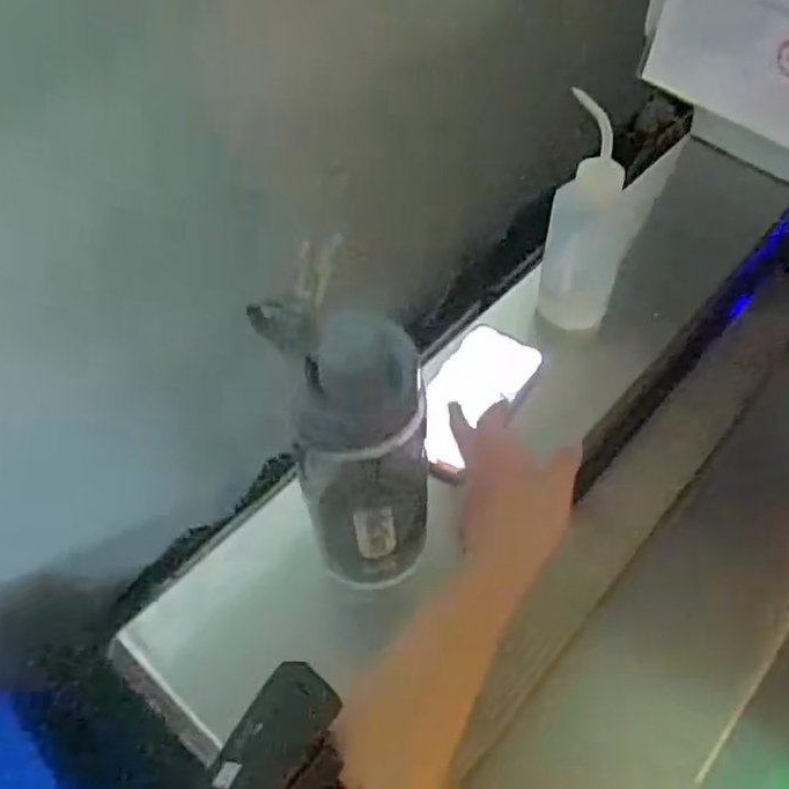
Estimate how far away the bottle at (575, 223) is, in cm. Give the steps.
Endpoints: (602, 108), (563, 330)
Actual size ~ 21.0 cm
Apparent size = sqrt((602 - 563)**2 + (330 - 108)**2) = 225 px
Focal length ~ 750 px
Depth = focal length * actual size / apparent size = 750 * 21.0 / 225 = 70.0 cm
